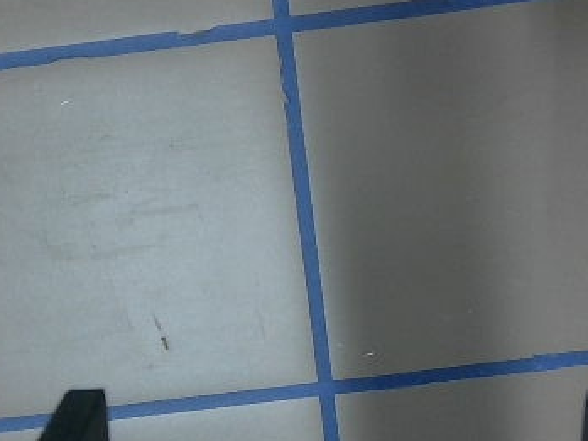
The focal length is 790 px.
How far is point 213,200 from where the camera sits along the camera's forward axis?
0.501 meters

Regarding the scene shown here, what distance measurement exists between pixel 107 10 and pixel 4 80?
0.254 ft

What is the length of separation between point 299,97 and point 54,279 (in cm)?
19.7

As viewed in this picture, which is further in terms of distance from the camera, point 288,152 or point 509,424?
point 509,424

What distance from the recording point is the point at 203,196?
0.500m

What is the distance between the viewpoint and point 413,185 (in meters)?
0.499

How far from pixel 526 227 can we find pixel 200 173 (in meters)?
0.210

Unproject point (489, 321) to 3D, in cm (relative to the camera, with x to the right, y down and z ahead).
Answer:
(12.7, 6.6, 51.7)

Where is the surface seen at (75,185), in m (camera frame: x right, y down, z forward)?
(-0.138, -0.022, 0.499)

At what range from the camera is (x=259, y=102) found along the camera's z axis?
488 mm

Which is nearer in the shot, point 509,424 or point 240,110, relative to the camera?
point 240,110

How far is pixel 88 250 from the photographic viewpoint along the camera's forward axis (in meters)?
0.508

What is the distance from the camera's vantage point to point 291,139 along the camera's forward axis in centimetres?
49.3

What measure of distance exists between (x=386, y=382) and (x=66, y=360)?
8.31 inches

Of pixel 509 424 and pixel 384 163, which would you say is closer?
pixel 384 163

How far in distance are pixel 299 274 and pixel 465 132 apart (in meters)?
0.138

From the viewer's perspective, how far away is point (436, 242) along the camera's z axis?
50.6cm

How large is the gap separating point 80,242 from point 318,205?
15.4 centimetres

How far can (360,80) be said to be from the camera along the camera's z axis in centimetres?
48.5

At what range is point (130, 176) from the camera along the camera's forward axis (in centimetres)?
49.8

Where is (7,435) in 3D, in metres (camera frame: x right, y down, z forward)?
(-0.193, 0.144, 0.534)
